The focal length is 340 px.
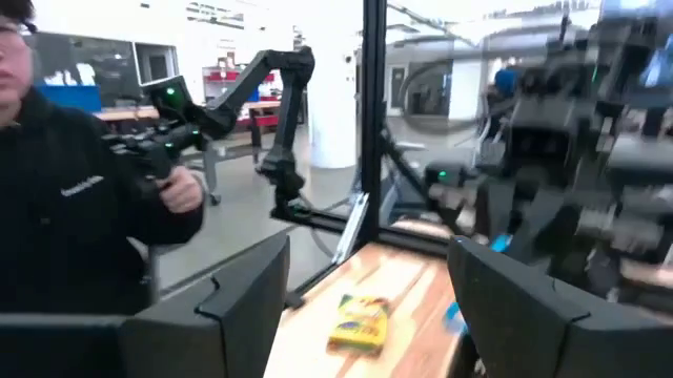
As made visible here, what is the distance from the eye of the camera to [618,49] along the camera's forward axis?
276mm

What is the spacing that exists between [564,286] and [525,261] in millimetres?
204

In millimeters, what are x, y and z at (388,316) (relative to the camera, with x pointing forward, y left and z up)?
(495, -76, -185)

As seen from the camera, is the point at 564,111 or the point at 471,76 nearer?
the point at 564,111

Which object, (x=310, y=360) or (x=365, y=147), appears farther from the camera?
(x=365, y=147)

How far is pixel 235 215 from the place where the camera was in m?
3.235

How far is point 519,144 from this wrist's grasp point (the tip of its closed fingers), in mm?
226

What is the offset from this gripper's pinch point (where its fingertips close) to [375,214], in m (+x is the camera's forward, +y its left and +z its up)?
(0.602, -0.072, -0.034)

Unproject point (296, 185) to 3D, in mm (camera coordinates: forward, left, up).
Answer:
(844, 100, 10)

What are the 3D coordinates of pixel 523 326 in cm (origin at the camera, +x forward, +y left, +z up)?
(6.9, -3.8, -2.8)

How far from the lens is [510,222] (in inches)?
10.48

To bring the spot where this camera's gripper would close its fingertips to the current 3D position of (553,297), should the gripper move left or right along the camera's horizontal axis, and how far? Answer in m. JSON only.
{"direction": "right", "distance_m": 0.031}

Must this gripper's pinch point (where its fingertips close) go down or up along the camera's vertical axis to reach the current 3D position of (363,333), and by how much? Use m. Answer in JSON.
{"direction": "down", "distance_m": 0.170}

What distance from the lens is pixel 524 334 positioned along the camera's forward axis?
69 mm

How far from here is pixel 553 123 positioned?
10.03 inches

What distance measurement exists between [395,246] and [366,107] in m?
0.287

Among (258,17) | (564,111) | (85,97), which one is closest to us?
(564,111)

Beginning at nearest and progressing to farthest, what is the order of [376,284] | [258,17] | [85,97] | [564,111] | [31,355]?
[31,355], [564,111], [376,284], [85,97], [258,17]

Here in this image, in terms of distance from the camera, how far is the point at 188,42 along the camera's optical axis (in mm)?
4916

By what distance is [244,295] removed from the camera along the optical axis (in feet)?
0.225

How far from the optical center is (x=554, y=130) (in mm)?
256

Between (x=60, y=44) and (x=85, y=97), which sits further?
(x=60, y=44)

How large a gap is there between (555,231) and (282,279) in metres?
0.242

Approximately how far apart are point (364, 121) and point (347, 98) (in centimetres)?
375.9

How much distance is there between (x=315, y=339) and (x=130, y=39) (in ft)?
17.481

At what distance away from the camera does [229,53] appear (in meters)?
5.148
